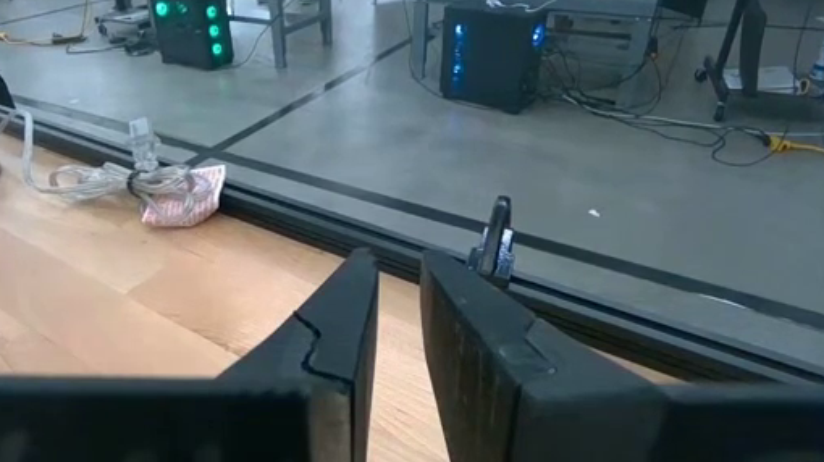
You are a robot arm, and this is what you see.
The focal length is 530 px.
1. Would the hand remain short of the crumpled wrapper @ (204, 204) following a 53 cm forward move along its axis?
nope
2. Give me the side offset to the crumpled wrapper @ (204, 204), measured from the fingertips.
left: 12.0 cm
